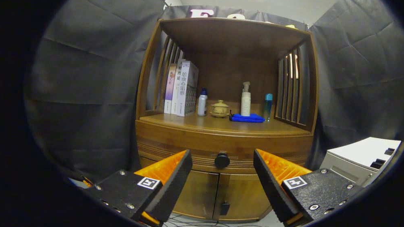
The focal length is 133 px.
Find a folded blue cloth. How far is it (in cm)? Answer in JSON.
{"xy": [247, 118], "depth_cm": 53.7}
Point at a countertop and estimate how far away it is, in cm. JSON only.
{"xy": [202, 124], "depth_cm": 40.8}
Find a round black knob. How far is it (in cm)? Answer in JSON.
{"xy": [222, 159], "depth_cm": 28.5}
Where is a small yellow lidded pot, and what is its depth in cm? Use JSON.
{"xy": [220, 109], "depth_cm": 58.0}
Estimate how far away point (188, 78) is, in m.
0.532
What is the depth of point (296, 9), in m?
1.577
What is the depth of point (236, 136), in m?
0.331
